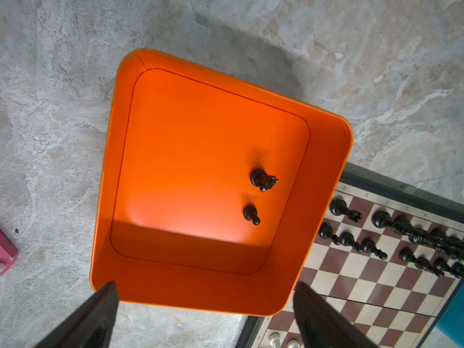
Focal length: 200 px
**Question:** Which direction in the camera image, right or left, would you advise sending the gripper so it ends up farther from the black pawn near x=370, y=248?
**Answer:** Left.

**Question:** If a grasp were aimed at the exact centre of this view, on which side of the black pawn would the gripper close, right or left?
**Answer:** Left.

